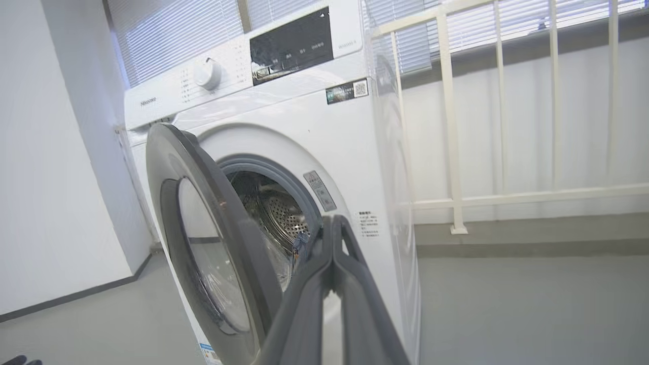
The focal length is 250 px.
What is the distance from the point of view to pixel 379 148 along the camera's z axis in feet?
1.232

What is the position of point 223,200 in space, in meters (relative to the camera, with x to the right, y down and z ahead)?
(-0.098, 0.018, 0.244)

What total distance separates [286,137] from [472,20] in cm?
94.8

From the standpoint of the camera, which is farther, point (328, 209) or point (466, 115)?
point (466, 115)

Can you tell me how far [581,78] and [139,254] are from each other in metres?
2.373

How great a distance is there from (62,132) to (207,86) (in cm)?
147.1

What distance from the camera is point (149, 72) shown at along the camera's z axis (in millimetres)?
1512

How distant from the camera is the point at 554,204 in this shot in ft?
3.324

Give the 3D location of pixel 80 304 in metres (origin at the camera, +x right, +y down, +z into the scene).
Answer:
(-1.283, 0.648, 1.251)

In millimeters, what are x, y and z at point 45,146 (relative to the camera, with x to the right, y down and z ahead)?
(-1475, -192, 1244)

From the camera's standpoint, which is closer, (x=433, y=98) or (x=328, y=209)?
(x=328, y=209)

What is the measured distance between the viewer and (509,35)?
0.873 m

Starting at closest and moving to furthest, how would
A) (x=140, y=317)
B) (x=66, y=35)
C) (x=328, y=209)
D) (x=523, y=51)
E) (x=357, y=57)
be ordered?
(x=357, y=57)
(x=328, y=209)
(x=523, y=51)
(x=140, y=317)
(x=66, y=35)

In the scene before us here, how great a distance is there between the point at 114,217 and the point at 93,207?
11.8 cm

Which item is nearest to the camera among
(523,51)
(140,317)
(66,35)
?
(523,51)

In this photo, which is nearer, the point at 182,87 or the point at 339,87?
the point at 339,87

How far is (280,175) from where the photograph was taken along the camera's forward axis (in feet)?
1.499

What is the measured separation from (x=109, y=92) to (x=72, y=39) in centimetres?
31.6

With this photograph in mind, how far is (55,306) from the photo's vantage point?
1260 millimetres

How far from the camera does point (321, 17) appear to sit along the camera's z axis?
0.361m

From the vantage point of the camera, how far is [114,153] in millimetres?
1504

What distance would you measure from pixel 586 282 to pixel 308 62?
43.62 inches

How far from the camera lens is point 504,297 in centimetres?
79.9
